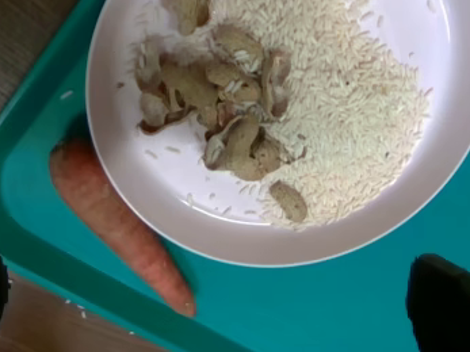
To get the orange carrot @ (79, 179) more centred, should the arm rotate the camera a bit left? Yes
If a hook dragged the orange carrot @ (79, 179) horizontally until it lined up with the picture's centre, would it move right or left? Right
